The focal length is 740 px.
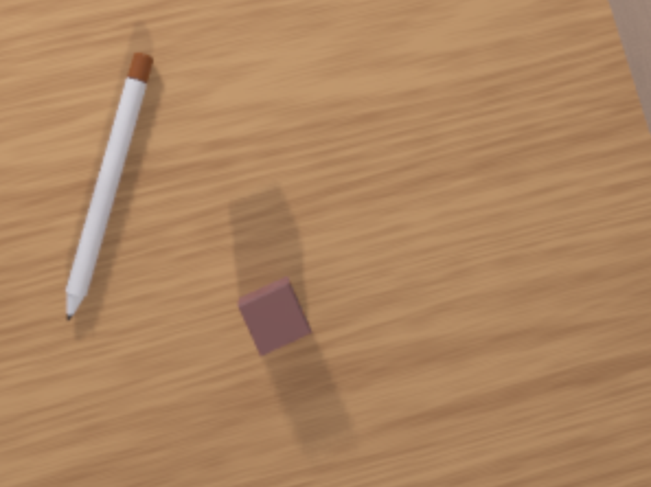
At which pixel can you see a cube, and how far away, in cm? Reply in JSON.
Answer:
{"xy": [275, 316], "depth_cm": 35.4}

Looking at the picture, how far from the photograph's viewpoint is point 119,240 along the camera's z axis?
1.219ft

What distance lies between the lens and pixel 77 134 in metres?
0.37

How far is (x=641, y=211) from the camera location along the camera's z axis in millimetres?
394

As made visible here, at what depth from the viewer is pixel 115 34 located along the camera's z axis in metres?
0.36

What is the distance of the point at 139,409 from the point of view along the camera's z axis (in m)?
0.38

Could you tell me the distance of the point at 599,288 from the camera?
39.5 centimetres

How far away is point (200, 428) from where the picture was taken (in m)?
0.38

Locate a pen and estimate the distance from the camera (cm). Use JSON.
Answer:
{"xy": [108, 180], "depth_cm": 36.0}
